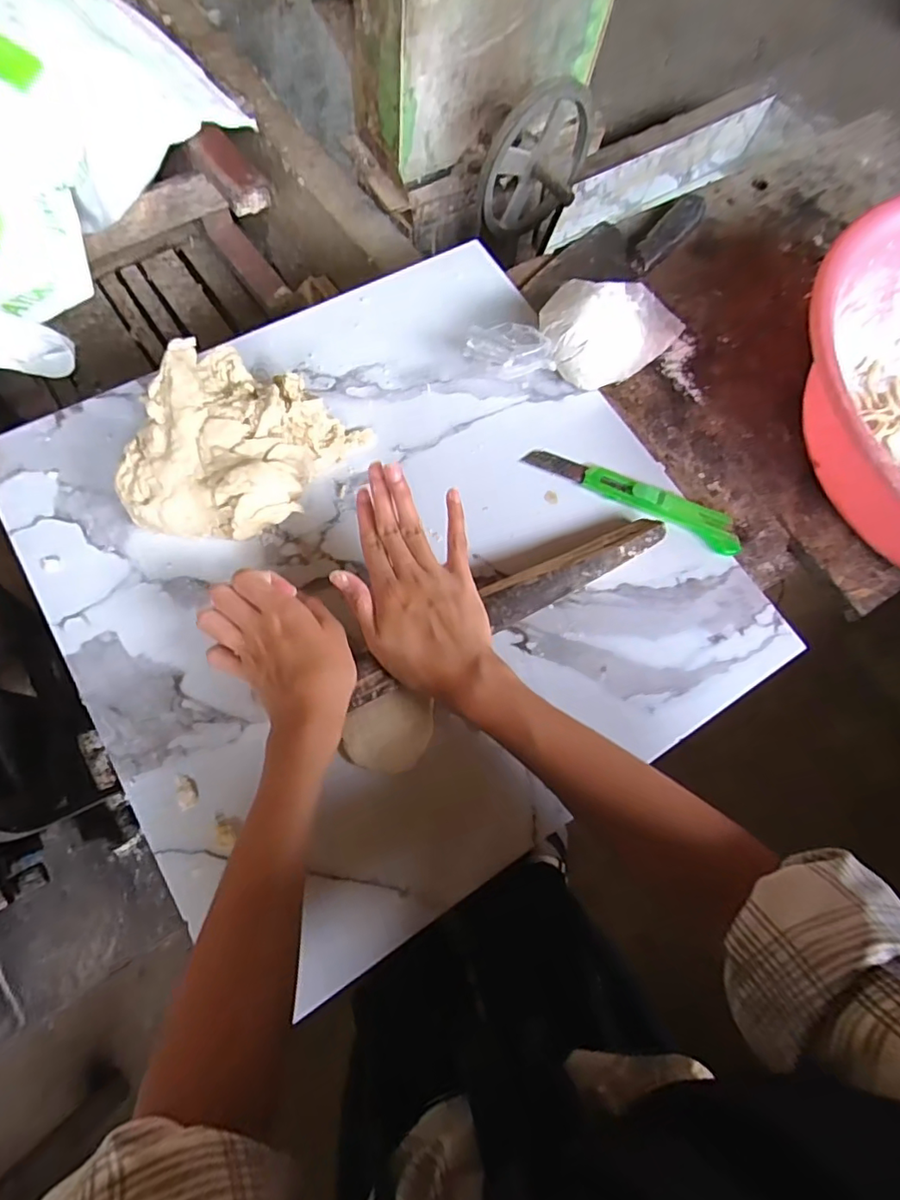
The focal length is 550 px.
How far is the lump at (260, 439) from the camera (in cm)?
42.7
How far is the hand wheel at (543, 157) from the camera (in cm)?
81.7
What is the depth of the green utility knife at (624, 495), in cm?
48.0
